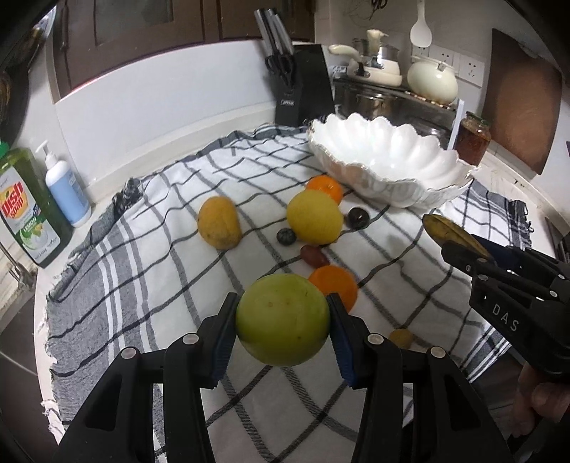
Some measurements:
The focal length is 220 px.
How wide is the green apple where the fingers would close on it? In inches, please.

1.7 in

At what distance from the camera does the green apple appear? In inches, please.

3.3 in

